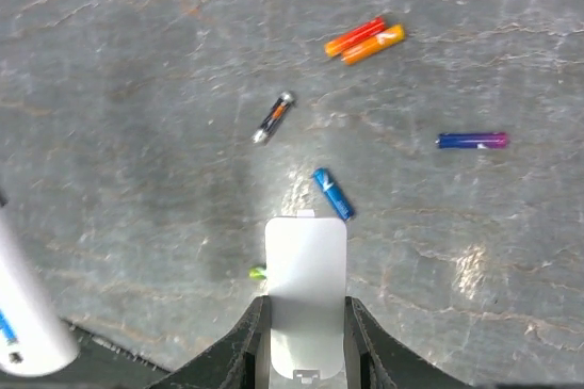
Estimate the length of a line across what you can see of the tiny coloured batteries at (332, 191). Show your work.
Real size ≈ 4.3 cm
Edge pixels: (317, 169), (350, 218)
Size in pixels = √((350 − 317)² + (218 − 169)²) = 59 px
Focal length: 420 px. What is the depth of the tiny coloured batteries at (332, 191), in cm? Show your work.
Distance from the camera = focal length × real size ÷ size in pixels = 420 × 4.3 ÷ 59 = 30.6 cm
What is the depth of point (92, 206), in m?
0.375
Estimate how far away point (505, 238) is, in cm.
28.2
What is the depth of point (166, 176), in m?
0.350
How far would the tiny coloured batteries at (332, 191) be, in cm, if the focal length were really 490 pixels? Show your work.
Distance from the camera = focal length × real size ÷ size in pixels = 490 × 4.3 ÷ 59 = 35.7 cm
